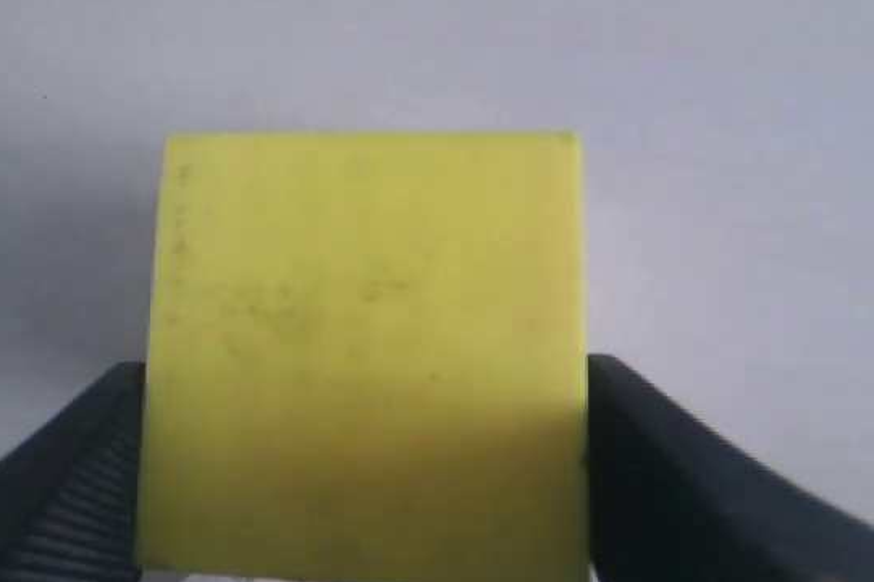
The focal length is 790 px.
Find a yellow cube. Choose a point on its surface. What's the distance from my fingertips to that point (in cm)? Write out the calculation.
Where the fingertips would meet: at (364, 421), depth ≈ 12.0 cm
Yellow cube: at (365, 404), depth ≈ 10.0 cm
Ahead = object depth − fingertip depth = 10.0 − 12.0 = -2.0 cm
Right of the fingertips ≈ 0.0 cm
Down from the fingertips ≈ -0.8 cm
Total distance = √(ahead² + right² + down²) = √((-2.0)² + 0.0² + (-0.8)²) = 2.2 cm
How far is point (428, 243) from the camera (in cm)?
10.3
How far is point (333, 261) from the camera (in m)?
0.104
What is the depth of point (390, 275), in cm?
10.3
